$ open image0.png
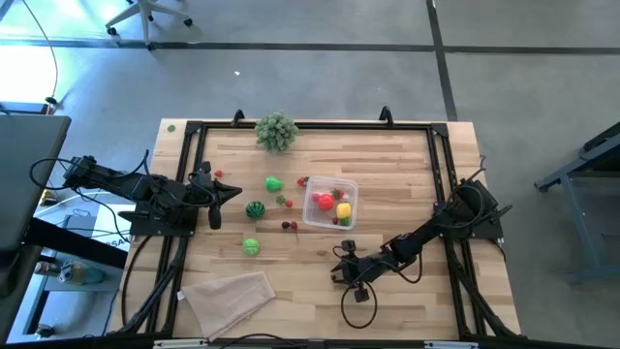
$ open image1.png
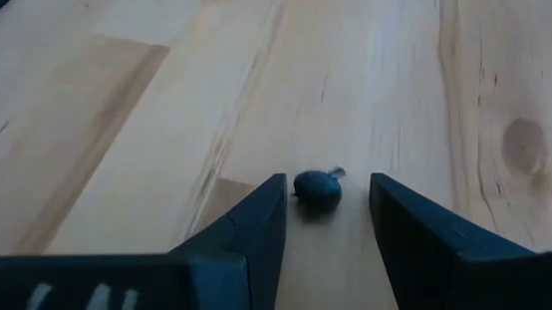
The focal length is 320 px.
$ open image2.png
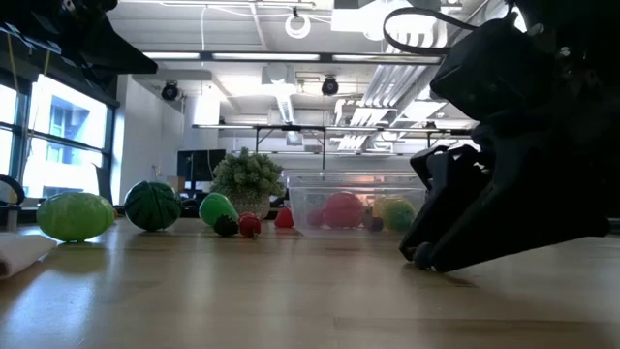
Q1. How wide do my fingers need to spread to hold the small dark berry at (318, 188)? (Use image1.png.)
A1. 1.5 cm.

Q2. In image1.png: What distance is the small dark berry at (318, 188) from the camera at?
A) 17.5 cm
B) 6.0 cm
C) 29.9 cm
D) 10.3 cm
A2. D) 10.3 cm

